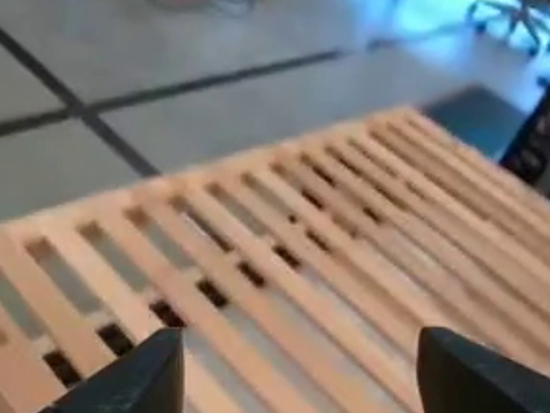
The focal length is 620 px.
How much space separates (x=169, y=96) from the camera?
2578 millimetres

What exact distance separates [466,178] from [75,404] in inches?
16.84

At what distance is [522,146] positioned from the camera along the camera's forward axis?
293.1cm

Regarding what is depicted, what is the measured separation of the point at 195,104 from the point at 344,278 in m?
2.34

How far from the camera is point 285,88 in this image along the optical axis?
299.2 cm

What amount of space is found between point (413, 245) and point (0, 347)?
0.795 ft

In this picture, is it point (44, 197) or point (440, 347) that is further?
point (44, 197)

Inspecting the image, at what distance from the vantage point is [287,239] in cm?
33.5

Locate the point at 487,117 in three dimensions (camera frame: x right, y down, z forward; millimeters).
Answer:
(1198, -496, 3584)

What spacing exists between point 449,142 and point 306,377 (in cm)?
29.0

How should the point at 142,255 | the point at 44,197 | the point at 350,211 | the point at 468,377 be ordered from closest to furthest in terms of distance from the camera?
the point at 468,377
the point at 142,255
the point at 350,211
the point at 44,197

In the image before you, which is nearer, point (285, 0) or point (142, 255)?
point (142, 255)

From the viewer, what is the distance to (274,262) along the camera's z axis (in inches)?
12.40

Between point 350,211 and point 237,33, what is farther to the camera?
point 237,33

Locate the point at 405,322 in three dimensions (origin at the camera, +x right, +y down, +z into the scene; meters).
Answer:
(0.067, 0.060, 0.319)

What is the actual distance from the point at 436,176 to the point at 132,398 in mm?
402

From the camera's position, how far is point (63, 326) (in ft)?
0.79

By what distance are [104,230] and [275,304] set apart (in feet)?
0.30

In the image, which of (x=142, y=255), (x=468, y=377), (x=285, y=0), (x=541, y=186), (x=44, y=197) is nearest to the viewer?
(x=468, y=377)

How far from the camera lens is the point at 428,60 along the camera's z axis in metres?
4.04

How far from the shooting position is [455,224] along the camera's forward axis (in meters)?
0.41

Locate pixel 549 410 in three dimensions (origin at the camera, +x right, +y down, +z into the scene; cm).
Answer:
(3.3, 2.4, 7.3)

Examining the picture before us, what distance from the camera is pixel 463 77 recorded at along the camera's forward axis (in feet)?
13.12
